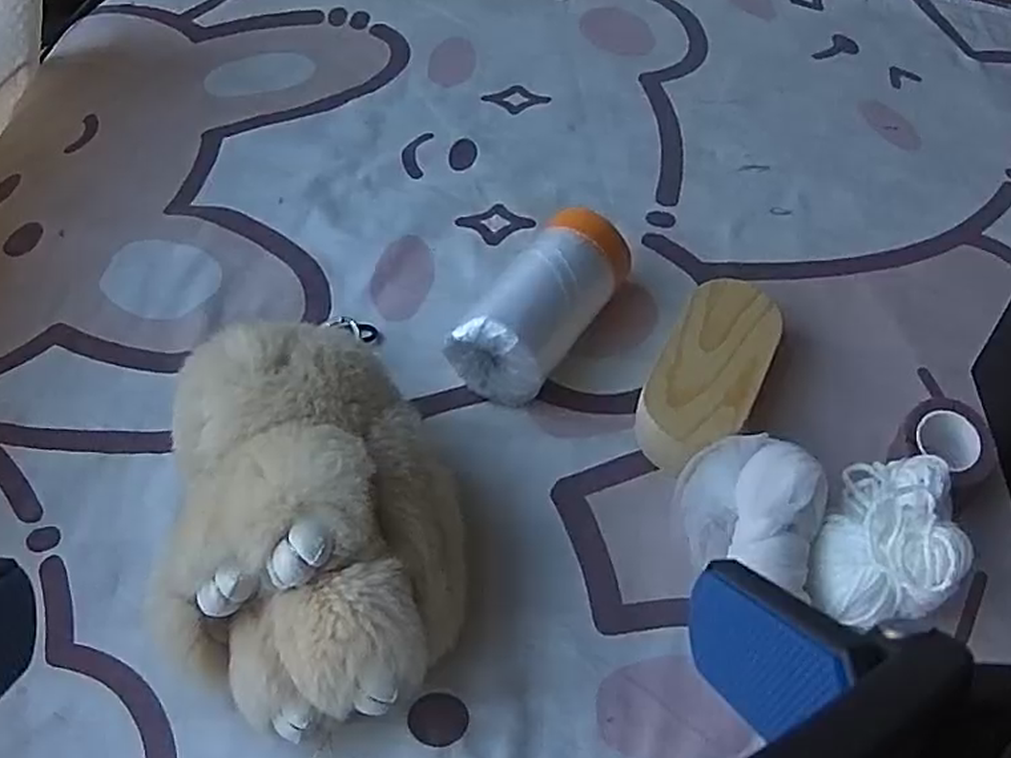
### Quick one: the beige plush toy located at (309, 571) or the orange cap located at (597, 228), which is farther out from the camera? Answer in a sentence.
Of the two, the orange cap located at (597, 228) and the beige plush toy located at (309, 571), the farther is the orange cap.

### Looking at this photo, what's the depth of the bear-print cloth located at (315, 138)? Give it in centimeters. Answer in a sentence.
The bear-print cloth located at (315, 138) is at a depth of 53.6 cm.

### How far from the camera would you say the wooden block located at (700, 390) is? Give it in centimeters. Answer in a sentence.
The camera is separated from the wooden block located at (700, 390) by 38.1 cm.

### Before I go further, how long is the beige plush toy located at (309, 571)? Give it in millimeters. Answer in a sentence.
Measured along its longest side, the beige plush toy located at (309, 571) is about 148 mm.

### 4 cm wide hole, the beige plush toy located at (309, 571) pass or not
no

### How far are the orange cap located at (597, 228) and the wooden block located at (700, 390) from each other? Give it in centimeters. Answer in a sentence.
The vector from the orange cap located at (597, 228) to the wooden block located at (700, 390) has a length of 8.4 cm.

